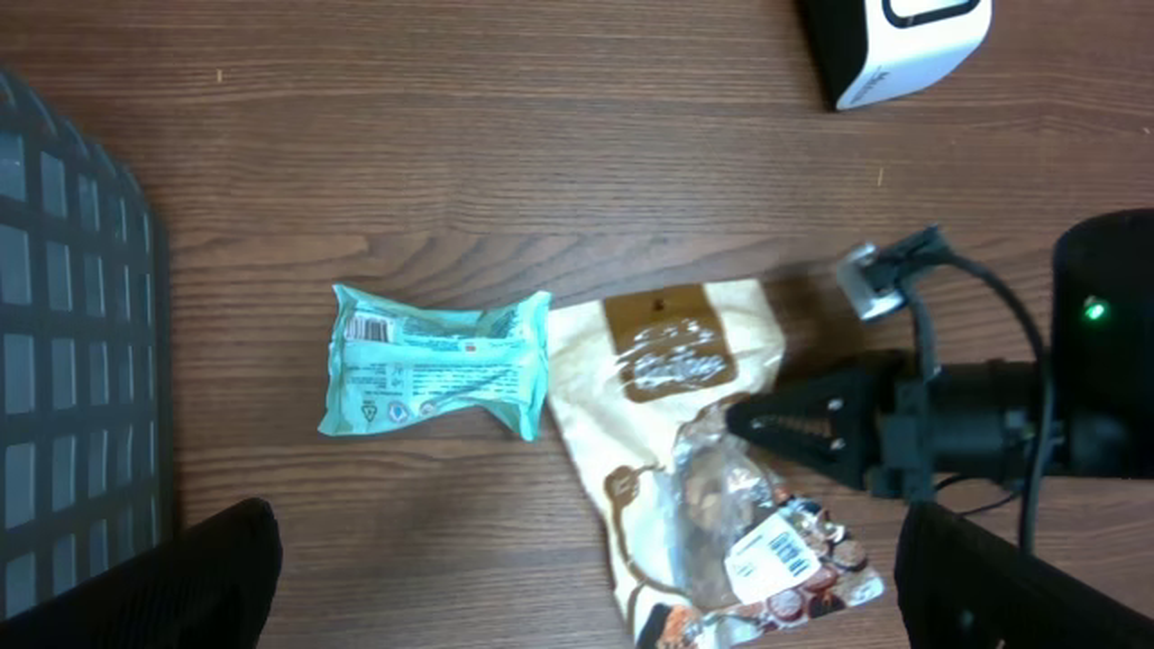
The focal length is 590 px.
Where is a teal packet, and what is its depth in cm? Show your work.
Pixel: (422, 363)
Edges: (329, 360), (547, 368)
Span in pixels = sqrt((547 - 329)^2 + (368 - 360)^2) = 218 px
True span: about 12.2 cm
Depth = focal length * true span / span in pixels = 590 * 12.2 / 218 = 33.0 cm
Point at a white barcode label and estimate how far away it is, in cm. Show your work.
Pixel: (770, 559)
Edges: (733, 591), (801, 538)
Span in pixels = sqrt((801 - 733)^2 + (591 - 538)^2) = 86 px
True span: about 5.5 cm
Depth = focal length * true span / span in pixels = 590 * 5.5 / 86 = 37.7 cm
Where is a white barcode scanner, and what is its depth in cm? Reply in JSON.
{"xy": [891, 44], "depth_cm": 34.7}
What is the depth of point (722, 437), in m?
0.374
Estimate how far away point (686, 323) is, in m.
0.377
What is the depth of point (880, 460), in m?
0.296
